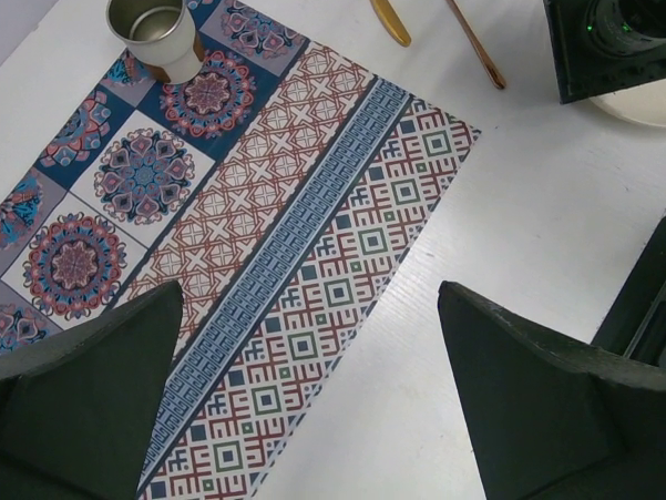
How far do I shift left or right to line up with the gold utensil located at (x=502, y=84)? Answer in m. right by 0.202
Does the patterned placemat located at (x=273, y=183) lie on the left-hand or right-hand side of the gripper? left
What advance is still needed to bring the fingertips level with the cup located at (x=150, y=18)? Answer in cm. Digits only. 38.7
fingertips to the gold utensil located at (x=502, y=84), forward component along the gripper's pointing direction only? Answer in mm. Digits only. 339
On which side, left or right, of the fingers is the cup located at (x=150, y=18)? left
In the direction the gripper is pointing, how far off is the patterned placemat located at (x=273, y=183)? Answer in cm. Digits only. 25.3
